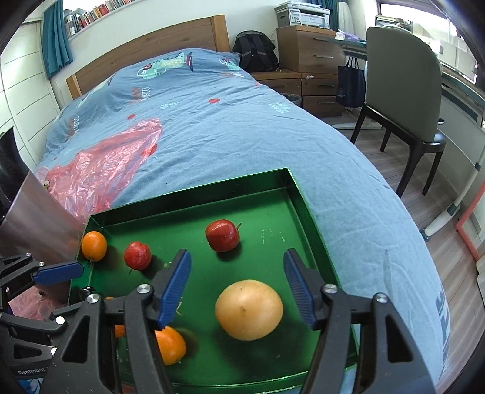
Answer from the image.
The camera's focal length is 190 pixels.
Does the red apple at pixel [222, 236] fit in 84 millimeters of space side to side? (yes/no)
yes
